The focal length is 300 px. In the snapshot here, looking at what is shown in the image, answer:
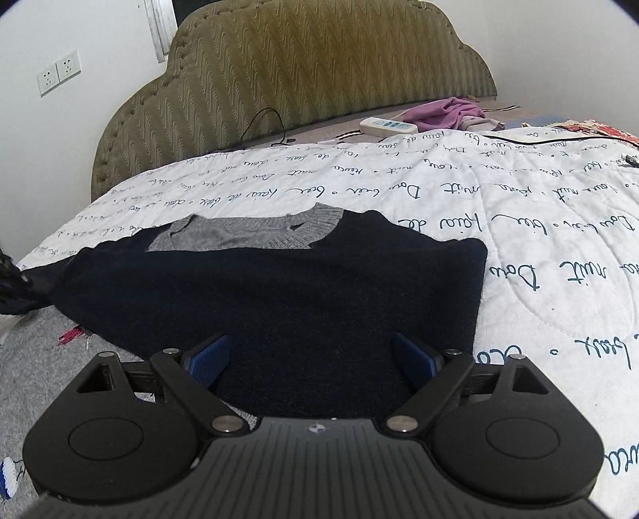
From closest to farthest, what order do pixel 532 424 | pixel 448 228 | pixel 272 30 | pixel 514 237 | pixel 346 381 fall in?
pixel 532 424
pixel 346 381
pixel 514 237
pixel 448 228
pixel 272 30

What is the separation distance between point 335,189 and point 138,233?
264 millimetres

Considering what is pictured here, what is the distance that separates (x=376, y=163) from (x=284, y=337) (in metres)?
0.300

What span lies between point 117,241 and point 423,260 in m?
0.381

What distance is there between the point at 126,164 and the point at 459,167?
37.50 inches

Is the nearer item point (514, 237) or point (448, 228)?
point (514, 237)

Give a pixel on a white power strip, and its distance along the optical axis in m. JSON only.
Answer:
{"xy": [388, 125], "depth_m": 0.689}

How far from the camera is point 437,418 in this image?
62 millimetres

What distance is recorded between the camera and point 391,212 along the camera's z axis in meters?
0.258

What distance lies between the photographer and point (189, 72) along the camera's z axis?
29.23 inches

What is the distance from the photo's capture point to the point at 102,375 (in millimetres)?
72

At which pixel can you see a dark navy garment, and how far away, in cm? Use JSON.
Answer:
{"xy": [279, 304], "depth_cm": 17.7}

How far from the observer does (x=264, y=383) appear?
12.5cm

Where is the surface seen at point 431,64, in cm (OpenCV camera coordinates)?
(57.3, -104.2, 116.3)

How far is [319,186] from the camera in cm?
33.6

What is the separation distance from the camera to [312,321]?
0.155 meters

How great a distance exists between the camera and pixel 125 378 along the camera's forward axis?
0.226 ft

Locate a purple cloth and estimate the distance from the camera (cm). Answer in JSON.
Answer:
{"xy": [444, 111], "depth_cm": 67.3}

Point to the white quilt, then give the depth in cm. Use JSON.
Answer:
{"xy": [519, 222], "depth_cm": 20.7}

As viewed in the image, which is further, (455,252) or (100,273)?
(100,273)

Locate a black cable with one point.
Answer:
(532, 143)

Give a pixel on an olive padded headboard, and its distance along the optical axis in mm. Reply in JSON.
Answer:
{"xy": [319, 68], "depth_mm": 941}

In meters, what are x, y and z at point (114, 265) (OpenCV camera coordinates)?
(-0.194, -0.004, 0.235)
